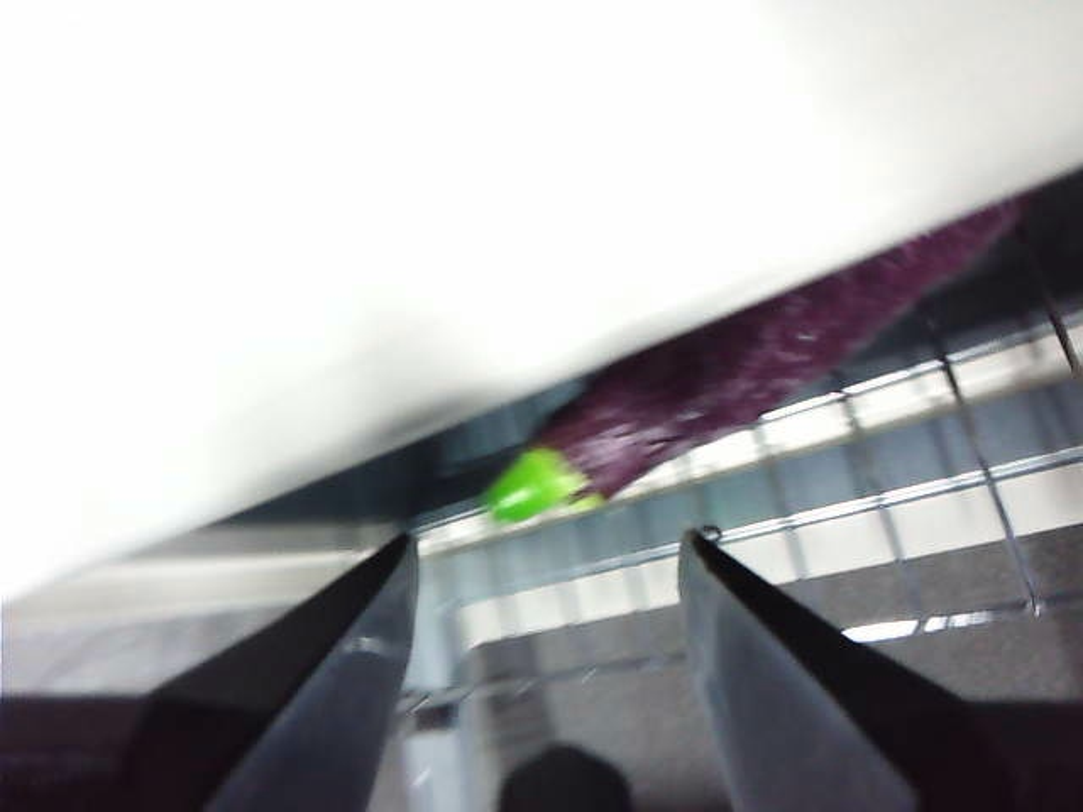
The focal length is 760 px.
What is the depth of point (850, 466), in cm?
23.3
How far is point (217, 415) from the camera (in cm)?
11.9
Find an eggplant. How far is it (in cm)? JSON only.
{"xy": [762, 364], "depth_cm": 16.8}
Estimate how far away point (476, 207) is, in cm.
8.1
